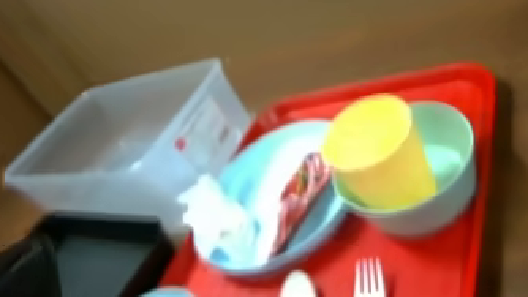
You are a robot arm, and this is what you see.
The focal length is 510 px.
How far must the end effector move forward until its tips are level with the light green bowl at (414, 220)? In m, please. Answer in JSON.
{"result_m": 0.220}
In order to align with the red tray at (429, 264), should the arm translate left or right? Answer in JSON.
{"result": "right"}
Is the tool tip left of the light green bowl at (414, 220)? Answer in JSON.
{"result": true}
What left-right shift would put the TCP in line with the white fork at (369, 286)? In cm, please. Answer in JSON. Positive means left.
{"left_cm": -4.7}
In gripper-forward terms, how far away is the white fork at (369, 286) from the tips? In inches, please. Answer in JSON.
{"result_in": 8.2}
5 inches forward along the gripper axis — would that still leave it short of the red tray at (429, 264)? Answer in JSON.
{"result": true}
